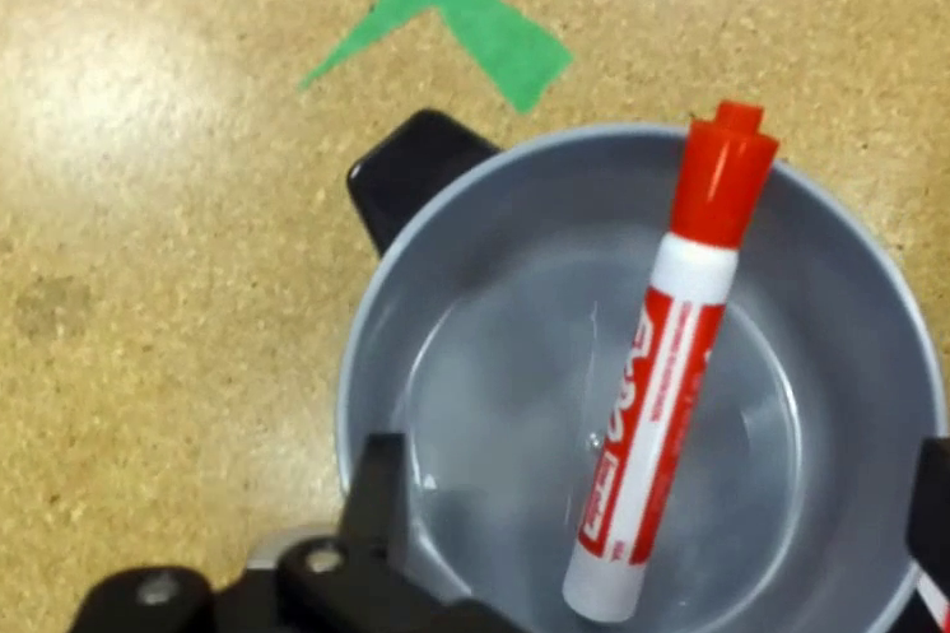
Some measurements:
So how far is the grey pot at [867, 404] from the red-capped marker at [670, 363]? [centimeters] 6.0 cm
How long is the red-capped marker at [670, 363] at its longest point? [centimeters] 11.9 cm
Grasp planning: width of the red-capped marker at [670, 363]? [centimeters] 1.6 cm
For this image, determine the depth of the red-capped marker at [670, 363]. [centimeters] 19.5 cm
